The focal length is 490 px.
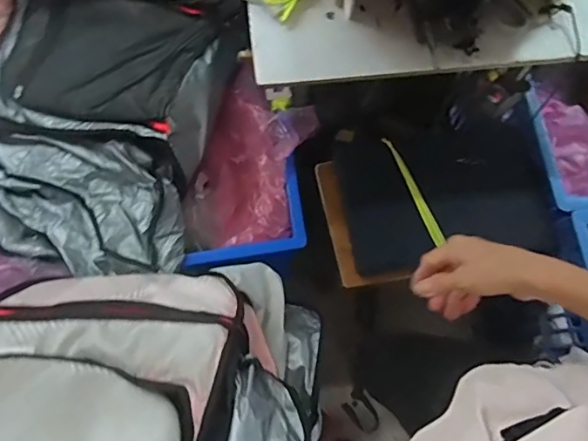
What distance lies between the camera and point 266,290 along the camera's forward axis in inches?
30.74

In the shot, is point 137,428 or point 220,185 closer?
point 137,428

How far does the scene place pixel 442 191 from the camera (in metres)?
1.163

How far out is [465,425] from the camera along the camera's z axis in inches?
17.68

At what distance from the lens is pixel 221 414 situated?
557 millimetres

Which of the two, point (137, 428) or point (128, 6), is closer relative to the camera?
point (137, 428)

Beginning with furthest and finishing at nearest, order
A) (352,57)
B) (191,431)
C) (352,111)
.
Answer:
(352,111), (352,57), (191,431)

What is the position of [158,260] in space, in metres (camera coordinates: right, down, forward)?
(-0.252, 0.071, 0.880)

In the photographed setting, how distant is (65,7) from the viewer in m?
0.941

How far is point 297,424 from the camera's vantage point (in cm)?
57.9

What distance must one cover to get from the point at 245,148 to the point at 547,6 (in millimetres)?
583

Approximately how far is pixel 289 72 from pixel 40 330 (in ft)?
1.647

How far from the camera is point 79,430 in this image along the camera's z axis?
0.559 m

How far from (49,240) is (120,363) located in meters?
0.348

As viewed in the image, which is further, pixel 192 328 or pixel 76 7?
pixel 76 7

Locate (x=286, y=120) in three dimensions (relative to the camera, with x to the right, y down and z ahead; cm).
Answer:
(-2.0, -19.8, 96.3)

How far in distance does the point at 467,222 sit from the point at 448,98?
0.892 feet

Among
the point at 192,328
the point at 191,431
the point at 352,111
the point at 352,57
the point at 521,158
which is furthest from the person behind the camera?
the point at 352,111

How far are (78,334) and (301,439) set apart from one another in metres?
0.316

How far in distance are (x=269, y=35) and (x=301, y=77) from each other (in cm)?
9.1

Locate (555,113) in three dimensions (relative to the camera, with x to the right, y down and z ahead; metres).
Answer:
(0.604, -0.253, 1.208)

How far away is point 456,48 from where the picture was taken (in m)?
0.769

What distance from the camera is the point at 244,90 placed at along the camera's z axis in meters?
0.970
